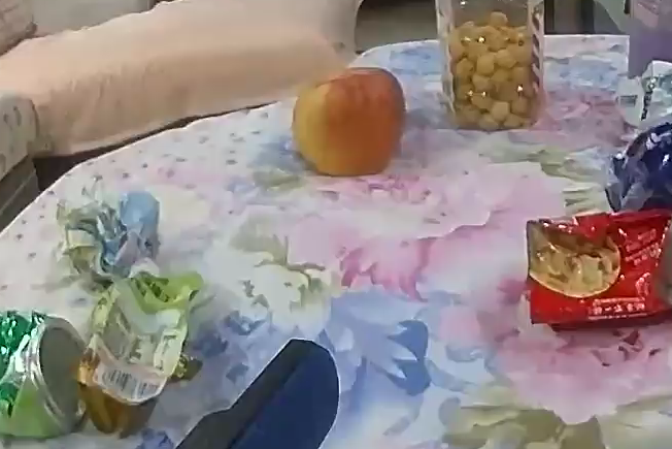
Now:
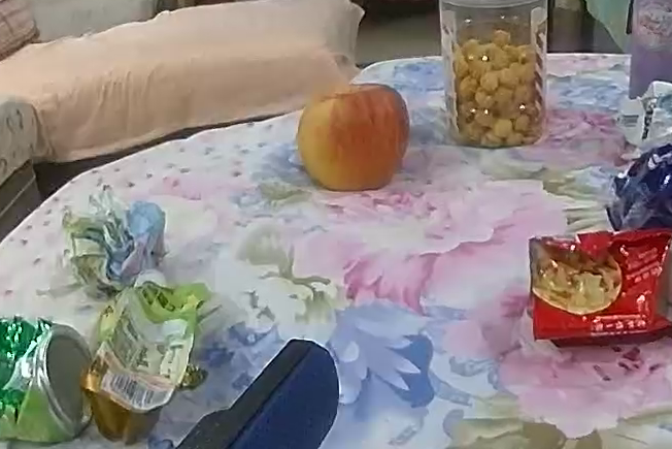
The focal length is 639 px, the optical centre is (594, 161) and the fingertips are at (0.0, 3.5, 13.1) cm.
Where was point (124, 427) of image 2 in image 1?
[117, 421]
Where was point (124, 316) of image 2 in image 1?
[115, 307]
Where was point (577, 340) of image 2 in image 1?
[575, 324]
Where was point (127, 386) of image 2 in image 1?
[119, 378]
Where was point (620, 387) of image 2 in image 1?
[620, 372]
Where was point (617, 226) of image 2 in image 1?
[616, 207]
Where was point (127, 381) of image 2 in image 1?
[119, 373]
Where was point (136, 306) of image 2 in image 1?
[129, 297]
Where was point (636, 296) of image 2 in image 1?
[635, 279]
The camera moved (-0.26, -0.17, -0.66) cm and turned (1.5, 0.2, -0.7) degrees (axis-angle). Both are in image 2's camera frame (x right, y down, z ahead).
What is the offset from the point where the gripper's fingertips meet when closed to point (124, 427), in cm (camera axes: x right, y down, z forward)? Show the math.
In image 1: (117, 421)
Lens distortion: too large to triangulate
Estimated depth ≈ 20.9 cm
Right of the camera ≈ -21.1 cm
Down from the camera ≈ 11.9 cm
From the fingertips = (right, down, depth) - fingertips = (-21.1, 11.9, 20.9) - (0.0, 3.5, 13.1) = (-21.1, 8.4, 7.8) cm
Would the fingertips close on that exact spot? no
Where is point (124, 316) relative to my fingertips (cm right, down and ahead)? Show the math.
In image 1: (115, 307)
Lens distortion: too large to triangulate
Estimated depth ≈ 23.3 cm
Right of the camera ≈ -22.1 cm
Down from the camera ≈ 7.3 cm
From the fingertips = (right, down, depth) - fingertips = (-22.1, 7.3, 23.3) - (0.0, 3.5, 13.1) = (-22.1, 3.8, 10.2) cm
Would the fingertips close on that exact spot? no
